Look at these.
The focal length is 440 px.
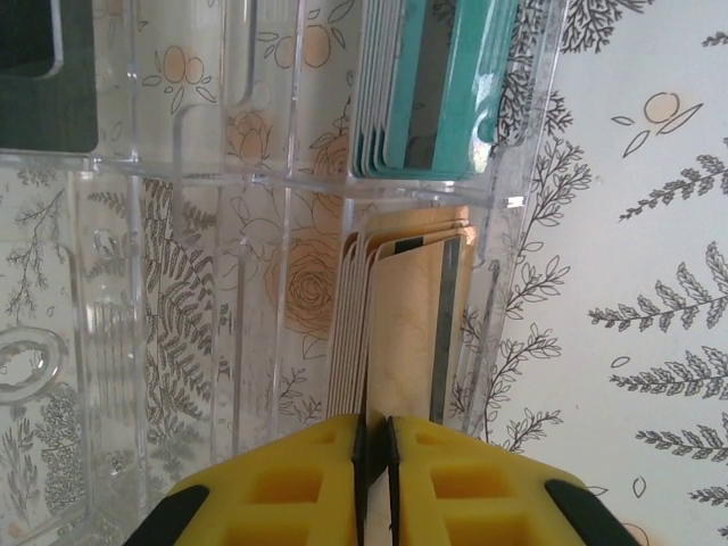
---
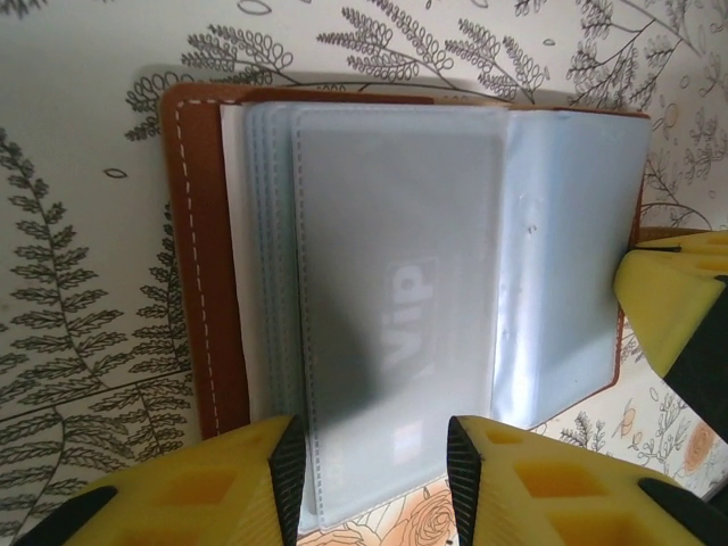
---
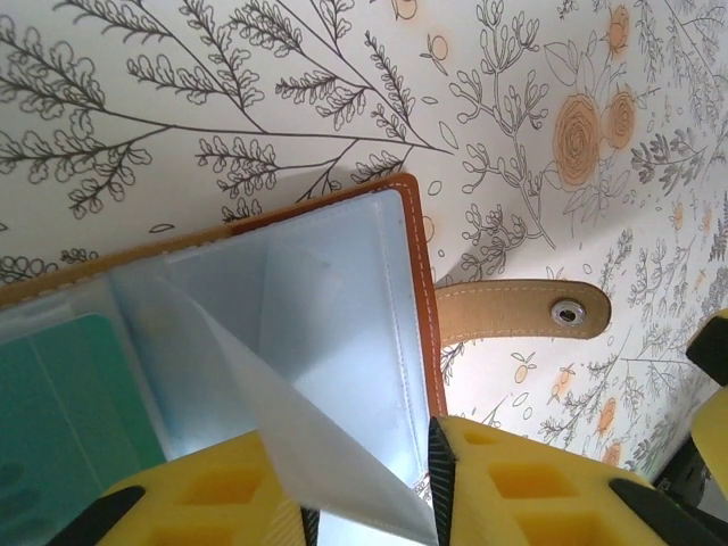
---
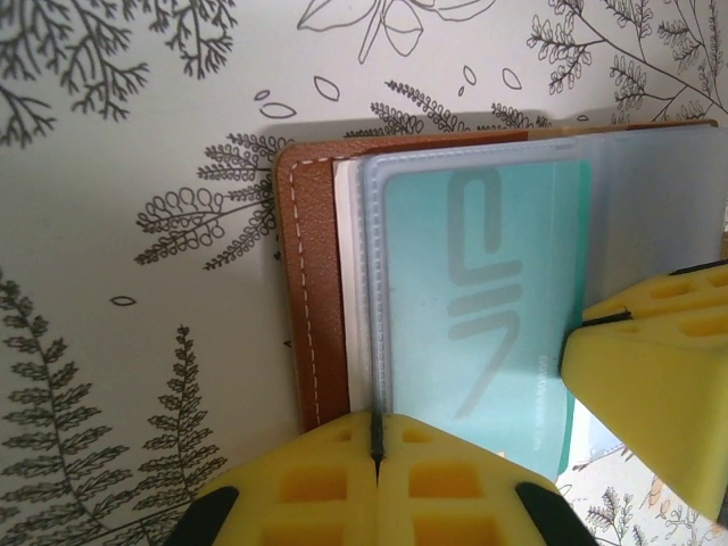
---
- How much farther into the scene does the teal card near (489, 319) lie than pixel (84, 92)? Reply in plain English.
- Depth difference is 3.8 cm.
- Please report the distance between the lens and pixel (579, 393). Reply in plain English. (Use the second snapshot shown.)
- Estimated at 16.1 cm.
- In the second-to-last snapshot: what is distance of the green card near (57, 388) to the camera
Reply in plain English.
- That's 7.8 cm.
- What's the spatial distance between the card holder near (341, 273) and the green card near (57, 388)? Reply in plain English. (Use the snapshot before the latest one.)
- I get 6.8 cm.
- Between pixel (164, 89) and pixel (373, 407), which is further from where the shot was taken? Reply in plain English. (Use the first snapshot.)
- Probably pixel (164, 89).
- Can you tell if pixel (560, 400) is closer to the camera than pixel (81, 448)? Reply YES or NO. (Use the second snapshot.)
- NO
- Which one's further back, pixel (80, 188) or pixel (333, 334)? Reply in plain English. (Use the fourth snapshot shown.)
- Pixel (333, 334) is farther.
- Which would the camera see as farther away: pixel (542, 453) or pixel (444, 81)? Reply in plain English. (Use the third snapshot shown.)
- Pixel (444, 81) sits farther back.
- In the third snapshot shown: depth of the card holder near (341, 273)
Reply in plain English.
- It's about 12.1 cm away.
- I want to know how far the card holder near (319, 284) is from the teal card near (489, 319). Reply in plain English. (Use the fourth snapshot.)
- approx 4.1 cm
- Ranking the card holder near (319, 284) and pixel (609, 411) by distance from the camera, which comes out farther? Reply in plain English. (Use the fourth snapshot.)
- The more distant is pixel (609, 411).
